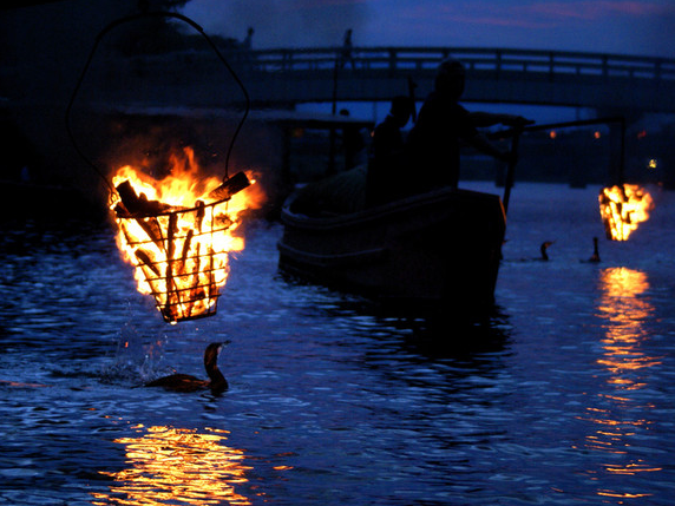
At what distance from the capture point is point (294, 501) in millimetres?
6290

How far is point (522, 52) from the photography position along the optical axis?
61341 millimetres

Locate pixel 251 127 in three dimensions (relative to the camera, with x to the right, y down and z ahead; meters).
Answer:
(-3.57, -5.22, 53.83)

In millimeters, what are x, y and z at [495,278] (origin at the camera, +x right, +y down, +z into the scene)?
(1971, 325, 16217)

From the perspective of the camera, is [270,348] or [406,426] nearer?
[406,426]

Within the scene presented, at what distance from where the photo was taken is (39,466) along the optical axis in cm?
693

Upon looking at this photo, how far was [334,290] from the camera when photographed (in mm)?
18681

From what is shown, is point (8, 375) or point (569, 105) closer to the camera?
point (8, 375)

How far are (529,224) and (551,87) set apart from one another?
18125 mm

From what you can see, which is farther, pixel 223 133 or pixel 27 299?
pixel 223 133

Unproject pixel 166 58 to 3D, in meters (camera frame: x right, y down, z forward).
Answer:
(-7.38, -8.43, 55.73)

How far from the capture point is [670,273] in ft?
76.6

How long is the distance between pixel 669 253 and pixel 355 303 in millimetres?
14765

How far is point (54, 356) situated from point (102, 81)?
162ft

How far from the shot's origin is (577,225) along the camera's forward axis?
4529cm

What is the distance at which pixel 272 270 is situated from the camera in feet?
73.0

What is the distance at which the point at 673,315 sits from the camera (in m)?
15.9

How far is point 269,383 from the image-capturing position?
9.96 m

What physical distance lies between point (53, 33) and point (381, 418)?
162ft

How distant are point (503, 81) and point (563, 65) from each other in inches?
126

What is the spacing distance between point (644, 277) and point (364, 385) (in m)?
13.1

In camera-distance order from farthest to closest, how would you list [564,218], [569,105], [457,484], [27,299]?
[569,105] > [564,218] > [27,299] > [457,484]

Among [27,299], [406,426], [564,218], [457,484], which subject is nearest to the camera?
[457,484]
